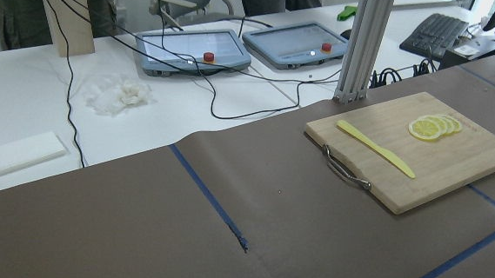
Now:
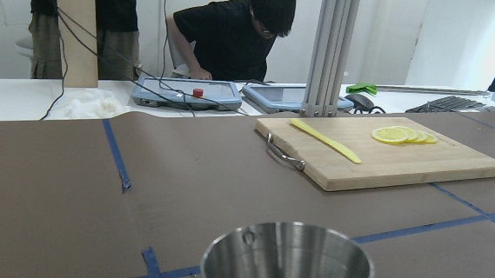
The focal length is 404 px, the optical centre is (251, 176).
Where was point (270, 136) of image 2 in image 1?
[329, 150]
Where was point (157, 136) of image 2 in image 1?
[229, 163]
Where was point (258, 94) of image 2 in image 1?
[262, 44]
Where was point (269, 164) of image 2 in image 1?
[337, 185]
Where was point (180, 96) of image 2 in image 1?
[191, 63]
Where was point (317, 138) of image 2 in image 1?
[369, 147]
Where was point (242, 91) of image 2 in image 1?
[242, 39]
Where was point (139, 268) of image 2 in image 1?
out of view
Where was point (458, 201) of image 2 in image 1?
[493, 203]
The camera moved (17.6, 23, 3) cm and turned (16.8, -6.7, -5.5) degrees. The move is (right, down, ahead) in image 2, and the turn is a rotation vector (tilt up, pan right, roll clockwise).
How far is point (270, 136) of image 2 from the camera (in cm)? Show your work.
Same point in image 1: (329, 150)
Lens distortion: small
With the camera's turn undone = (329, 150) rotated by (-16.8, 6.7, 5.5) degrees = (379, 282)
Disparity in y = 282 - 136 = 146 px
Pixels from centre = 282 - 176 = 106 px
Depth = (focal length * move down - pixels from centre * move ahead) / disparity = (404 * 23 - 106 * 3) / 146 = (9292 - 318) / 146 = 8974 / 146 = 61.5 cm
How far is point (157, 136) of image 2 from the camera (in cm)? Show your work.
Same point in image 1: (229, 163)
Lens distortion: small
With the camera's turn undone = (229, 163) rotated by (-16.8, 6.7, 5.5) degrees = (272, 284)
Disparity in y = 284 - 136 = 148 px
Pixels from centre = 284 - 176 = 108 px
Depth = (focal length * move down - pixels from centre * move ahead) / disparity = (404 * 23 - 108 * 3) / 148 = (9292 - 324) / 148 = 8968 / 148 = 60.6 cm
